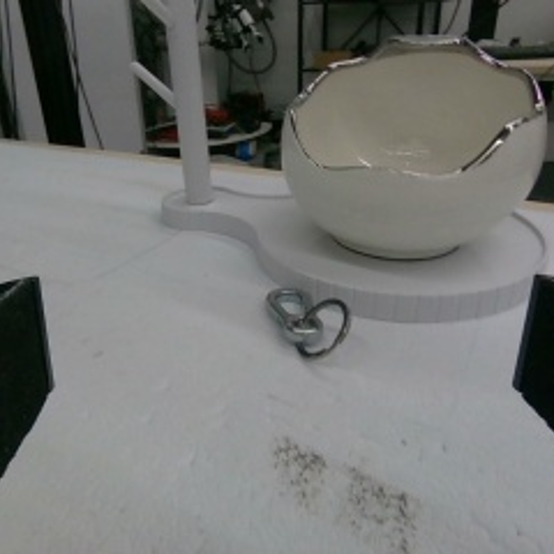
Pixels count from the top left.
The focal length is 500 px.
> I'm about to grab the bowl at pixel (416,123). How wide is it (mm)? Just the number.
124
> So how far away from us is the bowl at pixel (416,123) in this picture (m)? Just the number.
0.308
